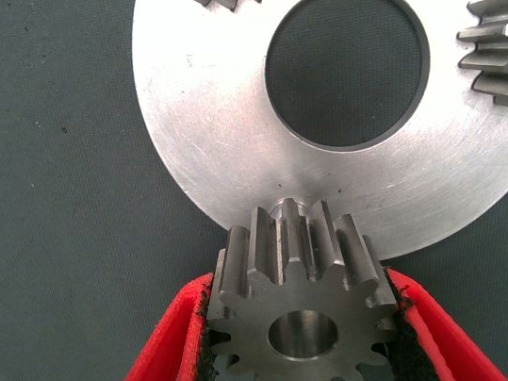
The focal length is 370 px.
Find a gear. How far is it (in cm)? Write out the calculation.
Position in the image: (303, 302)
Edges: (211, 293), (394, 300)
Apparent size = sqrt((394 - 211)^2 + (300 - 293)^2) = 183 px
Actual size: about 4.0 cm
Depth = focal length * actual size / apparent size = 370 * 4.0 / 183 = 8.1 cm
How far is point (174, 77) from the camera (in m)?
0.116
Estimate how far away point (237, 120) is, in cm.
12.0
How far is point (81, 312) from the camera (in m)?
0.162
